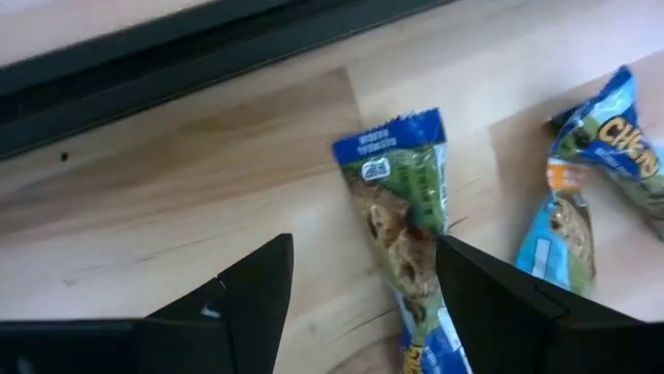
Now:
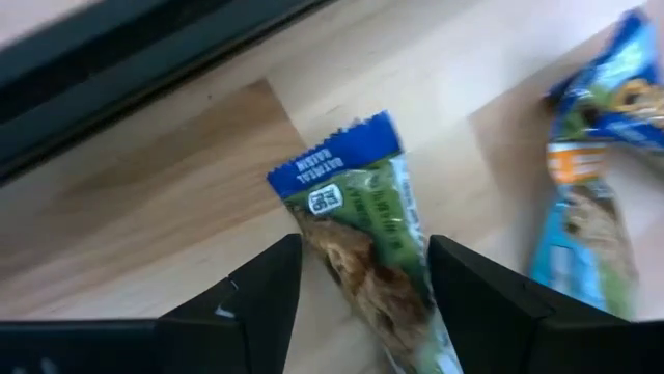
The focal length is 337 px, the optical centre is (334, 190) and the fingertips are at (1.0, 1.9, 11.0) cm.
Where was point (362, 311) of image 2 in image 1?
[389, 261]
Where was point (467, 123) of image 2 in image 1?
[486, 131]
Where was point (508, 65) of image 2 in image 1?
[525, 91]
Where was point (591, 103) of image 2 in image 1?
[584, 131]
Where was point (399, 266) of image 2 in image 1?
[428, 228]
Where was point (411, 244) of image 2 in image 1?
[439, 213]
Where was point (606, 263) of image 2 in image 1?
[576, 256]
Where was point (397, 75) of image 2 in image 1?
[442, 83]
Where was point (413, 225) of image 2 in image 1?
[442, 199]
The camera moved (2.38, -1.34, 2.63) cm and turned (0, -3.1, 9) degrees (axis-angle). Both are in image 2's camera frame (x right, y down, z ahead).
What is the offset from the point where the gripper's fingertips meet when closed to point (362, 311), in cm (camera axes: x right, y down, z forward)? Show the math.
Match in image 1: (389, 261)
Lens distortion: small
Without the rotation = (389, 261) rotated by (0, 3.1, -9) degrees = (418, 251)
Parallax in y = 251 - 311 = -60 px
Pixels from centre = 251 - 190 = 61 px
Depth = (focal length × move down - pixels from centre × move ahead) / parallax = (337 × (-1.34) - 61 × 2.63) / (-60) = (-451.58 - 160.43) / (-60) = -612.01 / (-60) = 10.2 cm
Right of the camera = (x - centre x) × depth / focal length = (362 - 334) × 10.2 / 337 = 0.8 cm
Down from the camera = (y - centre y) × depth / focal length = (311 - 190) × 10.2 / 337 = 3.7 cm
Offset = (right, down, depth) - fingertips = (0.8, 3.7, 10.2) - (1.0, 1.9, 11.0) = (-0.2, 1.8, -0.8) cm
Between the fingers? maybe
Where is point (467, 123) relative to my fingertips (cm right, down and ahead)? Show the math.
Match in image 1: (486, 131)
Lens distortion: small
Without the rotation = (486, 131) rotated by (0, 3.1, -9) degrees = (497, 104)
Parallax in x = 497 - 467 = 30 px
Pixels from centre = 497 - 334 = 163 px
Depth = (focal length × move right - pixels from centre × move ahead) / parallax = (337 × 2.38 - 163 × 2.63) / 30 = (802.06 - 428.69) / 30 = 373.37 / 30 = 12.4 cm
Right of the camera = (x - centre x) × depth / focal length = (467 - 334) × 12.4 / 337 = 4.9 cm
Down from the camera = (y - centre y) × depth / focal length = (123 - 190) × 12.4 / 337 = -2.5 cm
Offset = (right, down, depth) - fingertips = (4.9, -2.5, 12.4) - (1.0, 1.9, 11.0) = (3.9, -4.4, 1.4) cm
Between the fingers? no
